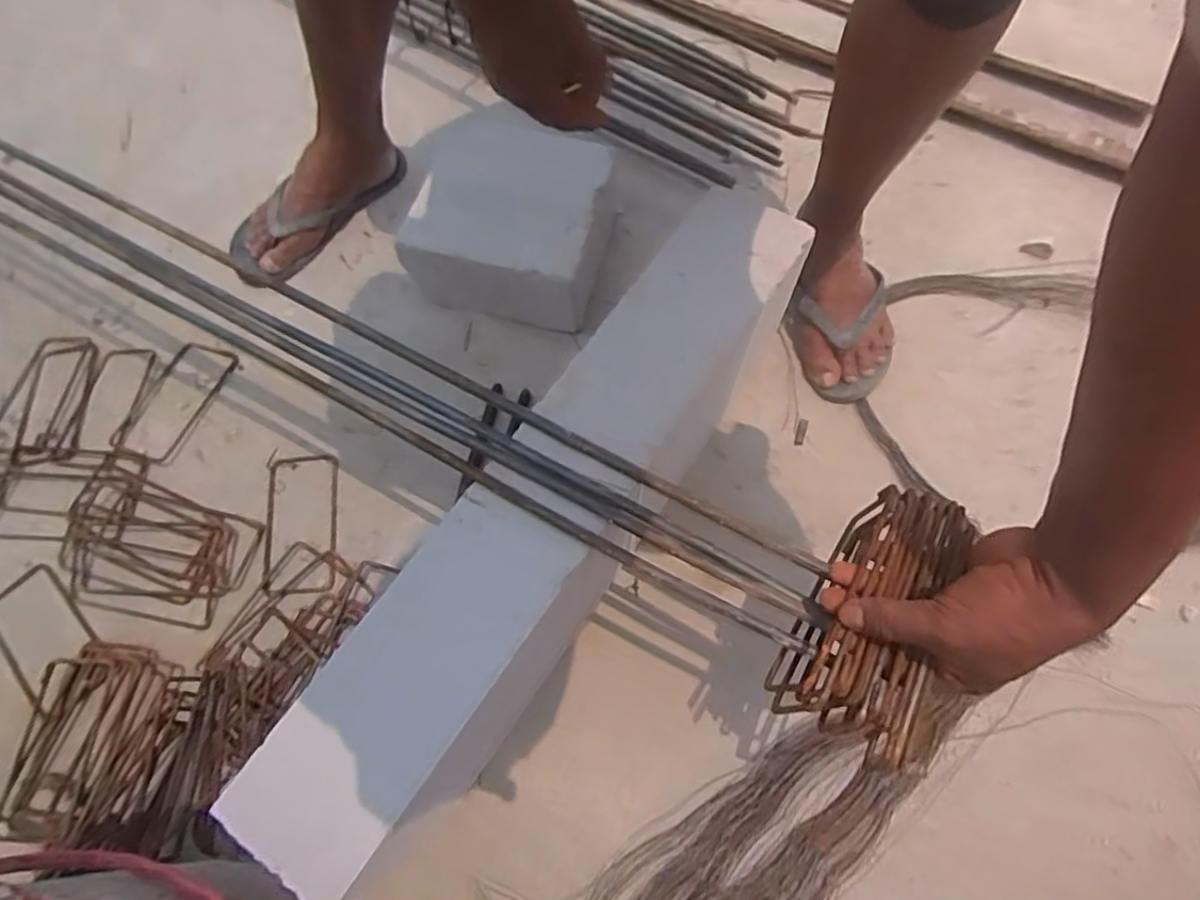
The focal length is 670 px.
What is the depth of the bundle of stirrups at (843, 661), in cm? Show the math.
Endpoints: (938, 494), (831, 730)
Physical size ~ 16.8 cm
Size in the image = sqrt((938 - 831)**2 + (730 - 494)**2) = 259 px
Distance from the camera = focal length * physical size / size in the image = 670 * 16.8 / 259 = 43.5 cm
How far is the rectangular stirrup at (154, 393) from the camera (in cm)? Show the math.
Endpoints: (208, 345), (128, 458)
Physical size ~ 15.7 cm
Size in the image = sqrt((208 - 128)**2 + (458 - 345)**2) = 138 px
Distance from the camera = focal length * physical size / size in the image = 670 * 15.7 / 138 = 76.2 cm
